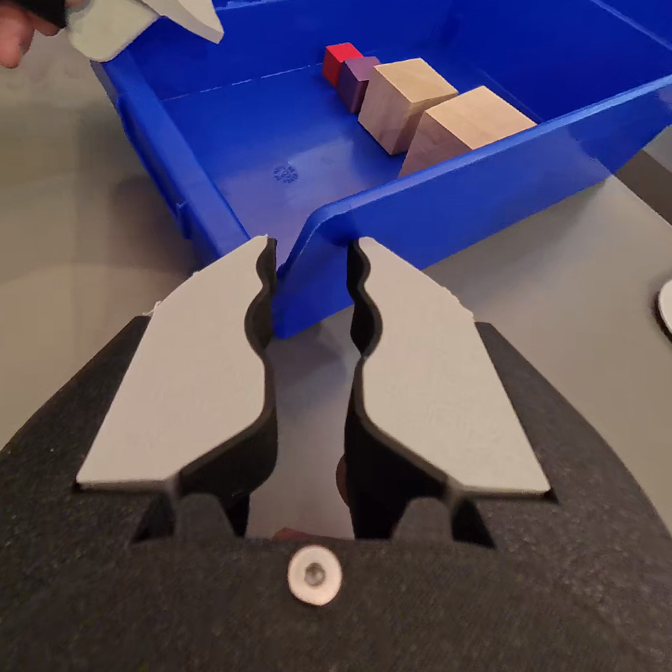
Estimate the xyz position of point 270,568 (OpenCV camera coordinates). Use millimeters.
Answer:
(-8, 26, 54)

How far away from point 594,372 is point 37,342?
0.859 ft

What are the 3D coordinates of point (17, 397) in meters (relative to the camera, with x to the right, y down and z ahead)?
(-0.128, 0.023, 0.172)

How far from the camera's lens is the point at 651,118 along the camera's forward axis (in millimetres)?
209

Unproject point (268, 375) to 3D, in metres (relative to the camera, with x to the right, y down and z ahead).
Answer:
(-0.013, 0.006, 0.080)

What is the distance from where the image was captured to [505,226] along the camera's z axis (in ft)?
0.819

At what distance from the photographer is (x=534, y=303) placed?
9.44 inches

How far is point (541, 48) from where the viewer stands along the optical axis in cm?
29.0

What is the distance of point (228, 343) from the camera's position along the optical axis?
0.086m

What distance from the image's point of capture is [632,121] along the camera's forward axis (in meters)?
0.194

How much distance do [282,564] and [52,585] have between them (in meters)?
0.025

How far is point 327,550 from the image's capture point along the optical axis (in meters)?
0.055

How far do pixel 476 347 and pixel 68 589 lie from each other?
0.074 metres

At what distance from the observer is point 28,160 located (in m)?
0.221

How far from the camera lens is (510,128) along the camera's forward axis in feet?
0.719
